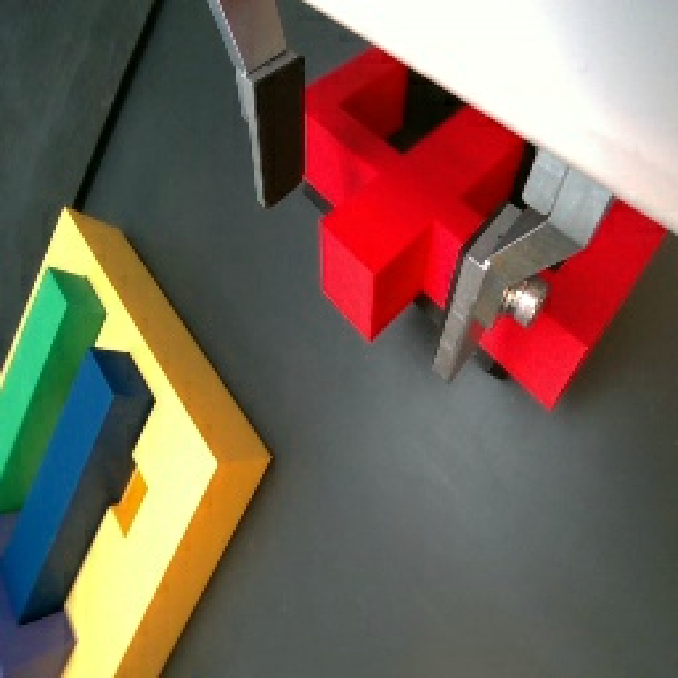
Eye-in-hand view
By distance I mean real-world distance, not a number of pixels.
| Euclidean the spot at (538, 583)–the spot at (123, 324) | 27.4 cm |
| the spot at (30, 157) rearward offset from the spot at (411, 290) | 21.8 cm |
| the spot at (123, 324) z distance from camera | 28.2 cm |
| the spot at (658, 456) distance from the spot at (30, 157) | 51.1 cm |
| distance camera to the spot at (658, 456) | 17.9 cm |
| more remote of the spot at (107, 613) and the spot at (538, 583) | the spot at (107, 613) |
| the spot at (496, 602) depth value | 20.4 cm |
